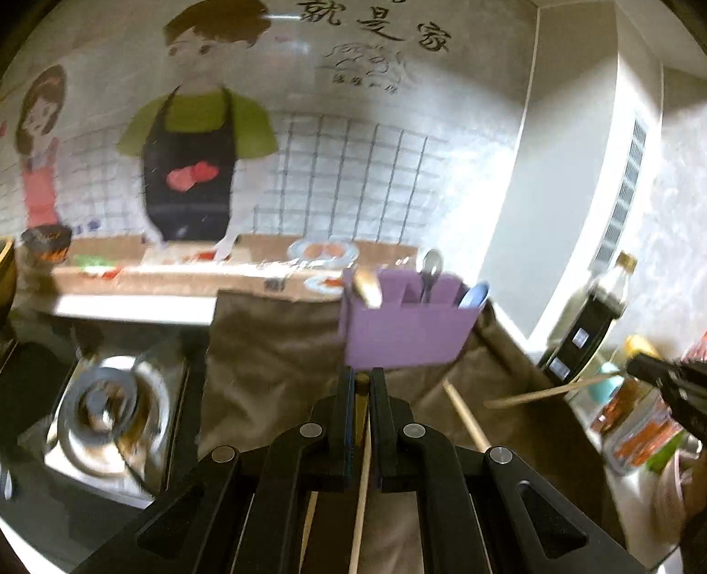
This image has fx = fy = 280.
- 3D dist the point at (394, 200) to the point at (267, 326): 277 millimetres
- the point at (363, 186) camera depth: 417 millimetres
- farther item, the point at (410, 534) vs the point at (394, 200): the point at (394, 200)
